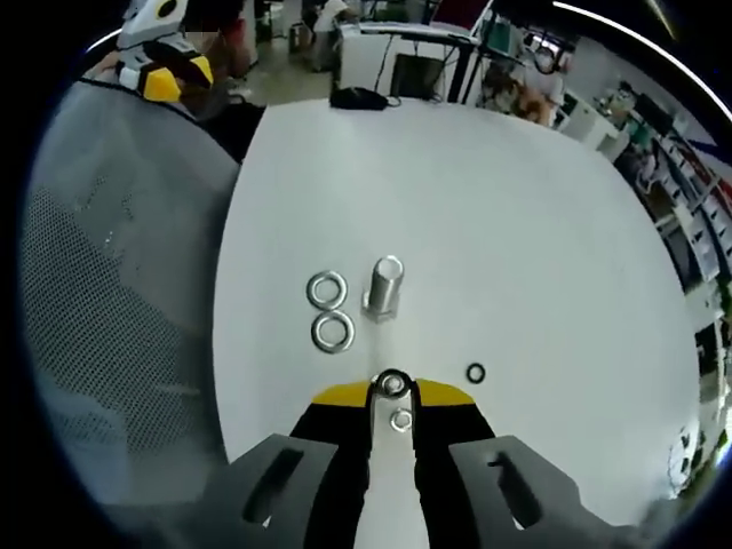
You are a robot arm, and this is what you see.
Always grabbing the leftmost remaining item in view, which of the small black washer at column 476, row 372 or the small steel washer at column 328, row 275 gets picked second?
the small black washer
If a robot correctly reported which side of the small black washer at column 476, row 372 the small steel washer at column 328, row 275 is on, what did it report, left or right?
left
